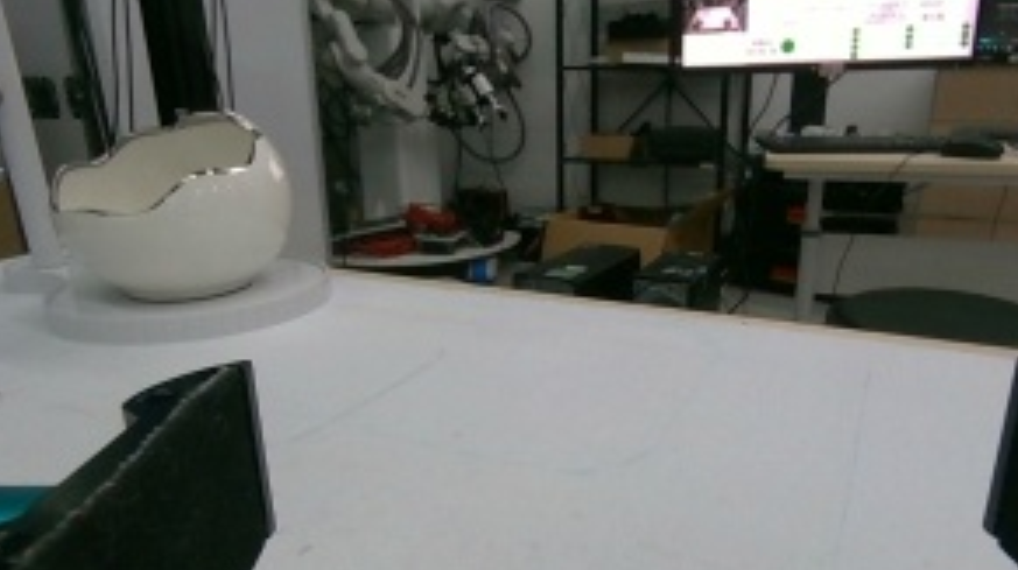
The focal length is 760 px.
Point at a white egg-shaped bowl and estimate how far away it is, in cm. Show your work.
Location: (173, 211)
Endpoints: (67, 251), (286, 178)
Span in pixels = √((286 - 67)² + (251 - 178)²) = 231 px
Physical span ≈ 12.7 cm
Distance = focal length × physical span / span in pixels = 760 × 12.7 / 231 = 41.8 cm
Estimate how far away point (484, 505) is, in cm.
25.2
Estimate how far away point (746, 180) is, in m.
2.869
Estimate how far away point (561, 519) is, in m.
0.241
